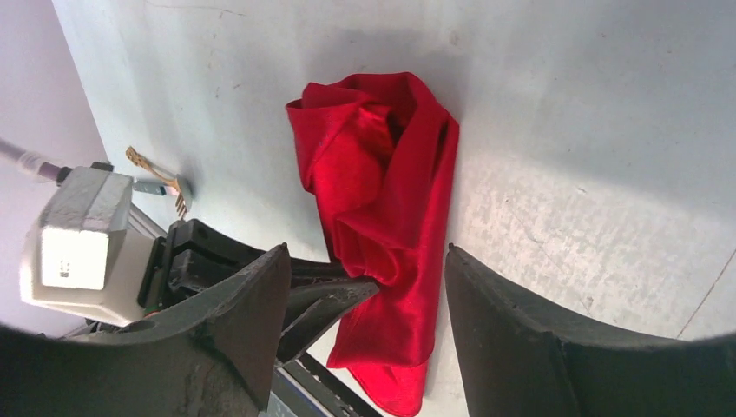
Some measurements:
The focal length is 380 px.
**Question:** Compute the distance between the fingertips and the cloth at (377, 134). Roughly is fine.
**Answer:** About 0.06 meters.

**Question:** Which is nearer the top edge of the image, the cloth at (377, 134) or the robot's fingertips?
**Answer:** The cloth at (377, 134).

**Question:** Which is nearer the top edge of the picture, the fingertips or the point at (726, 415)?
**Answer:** The fingertips.

